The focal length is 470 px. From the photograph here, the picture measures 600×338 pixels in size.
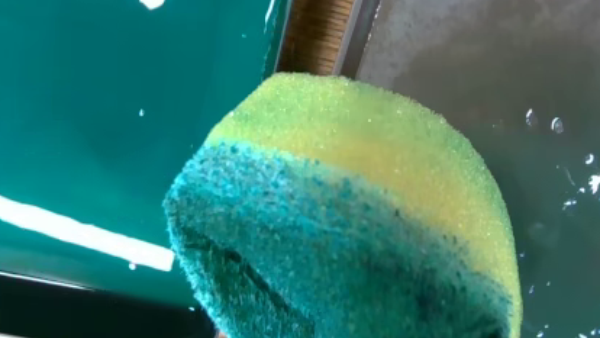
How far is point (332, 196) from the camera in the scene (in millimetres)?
67

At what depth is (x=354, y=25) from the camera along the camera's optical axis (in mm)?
217

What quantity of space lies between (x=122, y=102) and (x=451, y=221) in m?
0.208

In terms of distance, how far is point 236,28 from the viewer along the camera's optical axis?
0.746 ft

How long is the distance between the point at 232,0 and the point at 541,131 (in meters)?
0.171

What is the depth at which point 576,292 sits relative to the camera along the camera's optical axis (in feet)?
0.880

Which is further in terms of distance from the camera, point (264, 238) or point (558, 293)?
point (558, 293)

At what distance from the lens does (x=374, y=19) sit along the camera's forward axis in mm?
223

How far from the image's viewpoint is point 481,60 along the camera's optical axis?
22.7 centimetres

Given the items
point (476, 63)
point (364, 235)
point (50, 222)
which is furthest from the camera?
point (50, 222)

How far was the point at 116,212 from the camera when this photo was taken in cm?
26.1

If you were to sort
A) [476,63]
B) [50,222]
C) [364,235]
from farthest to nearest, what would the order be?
1. [50,222]
2. [476,63]
3. [364,235]

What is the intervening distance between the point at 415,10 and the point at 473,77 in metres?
0.045

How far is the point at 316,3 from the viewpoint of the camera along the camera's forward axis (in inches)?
8.83

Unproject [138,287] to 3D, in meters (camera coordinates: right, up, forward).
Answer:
(-0.089, -0.066, 0.274)

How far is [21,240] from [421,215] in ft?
0.858

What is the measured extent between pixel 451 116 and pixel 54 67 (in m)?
0.198

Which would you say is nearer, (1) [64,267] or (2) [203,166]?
(2) [203,166]

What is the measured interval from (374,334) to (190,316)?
222mm

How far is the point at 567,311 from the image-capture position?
0.272 m

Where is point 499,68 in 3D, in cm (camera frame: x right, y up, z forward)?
(10.1, 5.1, 22.8)

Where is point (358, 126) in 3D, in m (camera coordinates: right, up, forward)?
(0.010, 0.007, 0.076)

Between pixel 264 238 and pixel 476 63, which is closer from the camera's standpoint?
pixel 264 238
